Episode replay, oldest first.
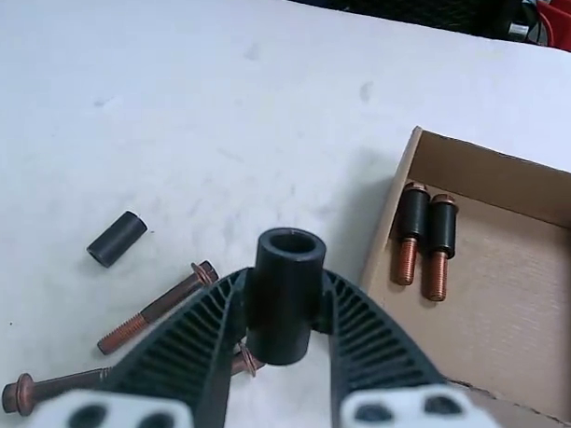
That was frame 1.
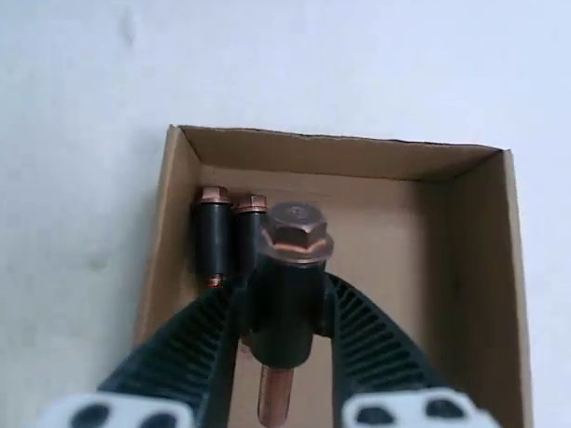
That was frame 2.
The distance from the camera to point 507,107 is 24.7 cm.
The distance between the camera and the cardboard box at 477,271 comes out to 20.0 cm.
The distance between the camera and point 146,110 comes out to 23.9 cm.
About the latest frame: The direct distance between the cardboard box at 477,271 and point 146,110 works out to 19.5 cm.
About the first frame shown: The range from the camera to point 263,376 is 23.9 cm.
